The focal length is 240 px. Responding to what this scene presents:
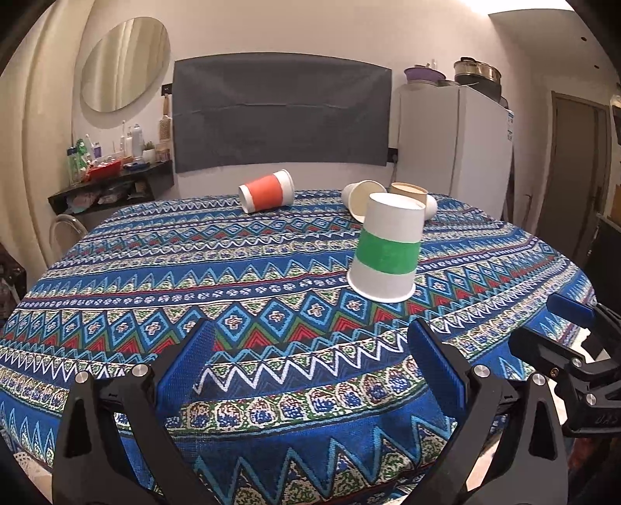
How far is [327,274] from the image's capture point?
0.852 feet

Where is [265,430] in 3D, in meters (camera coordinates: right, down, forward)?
(-0.024, 0.097, 0.103)

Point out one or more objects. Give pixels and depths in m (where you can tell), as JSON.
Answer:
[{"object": "green band", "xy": [386, 253]}, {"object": "blue patterned tablecloth", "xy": [233, 280], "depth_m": 0.242}, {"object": "orange-banded cup", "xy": [267, 191], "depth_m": 0.416}, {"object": "oval mirror", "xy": [125, 64]}, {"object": "wall", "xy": [281, 29]}, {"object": "white fridge", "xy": [454, 144], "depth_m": 0.837}]

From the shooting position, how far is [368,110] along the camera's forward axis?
112.4 centimetres

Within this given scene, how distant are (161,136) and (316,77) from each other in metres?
0.84

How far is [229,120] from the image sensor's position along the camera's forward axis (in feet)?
3.26

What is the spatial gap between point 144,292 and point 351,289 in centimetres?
21.8

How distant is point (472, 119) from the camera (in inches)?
29.08

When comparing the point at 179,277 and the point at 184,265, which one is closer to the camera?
the point at 179,277

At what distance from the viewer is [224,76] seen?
0.88 m

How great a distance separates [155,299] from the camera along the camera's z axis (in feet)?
0.66

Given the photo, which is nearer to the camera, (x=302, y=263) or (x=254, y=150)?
(x=302, y=263)

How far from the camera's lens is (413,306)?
212 millimetres

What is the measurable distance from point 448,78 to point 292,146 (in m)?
1.13

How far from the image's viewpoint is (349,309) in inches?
8.28

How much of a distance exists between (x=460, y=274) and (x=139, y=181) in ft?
3.46

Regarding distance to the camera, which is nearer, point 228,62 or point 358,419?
point 358,419

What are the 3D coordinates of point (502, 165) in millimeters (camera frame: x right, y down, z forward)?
(1007, -459, 882)
